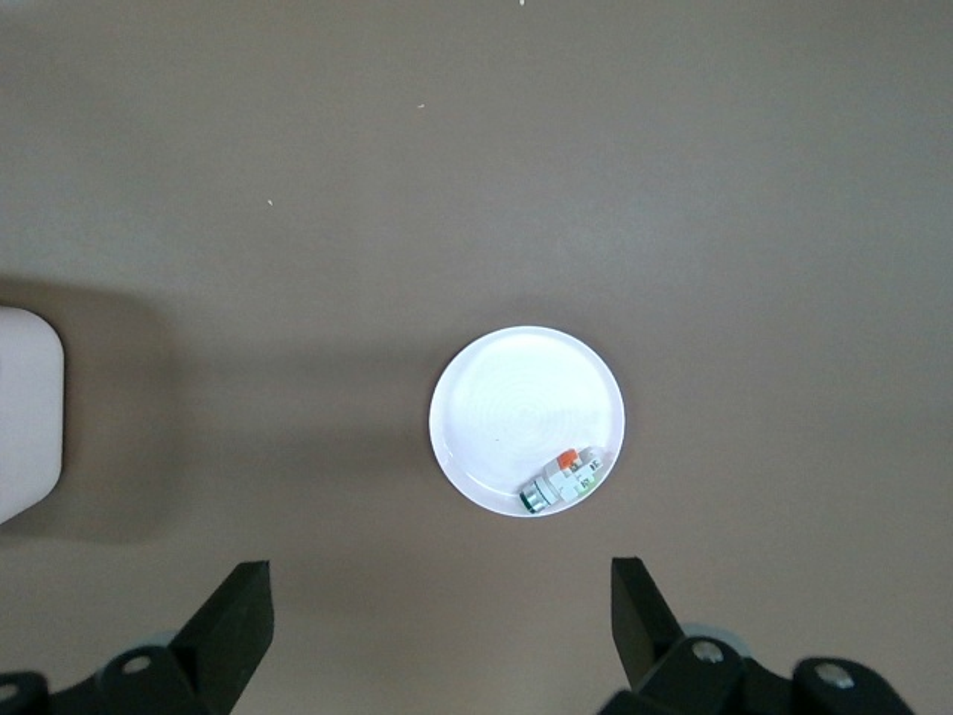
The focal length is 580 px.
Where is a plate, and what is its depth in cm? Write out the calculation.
Position in the image: (527, 393)
Edge pixels: (429, 421), (624, 421)
Span in the image = 624 − 429 = 195 px
True span ≈ 18.4 cm
Depth = focal length × true span ÷ span in the image = 580 × 18.4 ÷ 195 = 54.7 cm
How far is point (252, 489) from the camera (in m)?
0.574
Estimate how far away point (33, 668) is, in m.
0.601
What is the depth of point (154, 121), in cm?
53.3
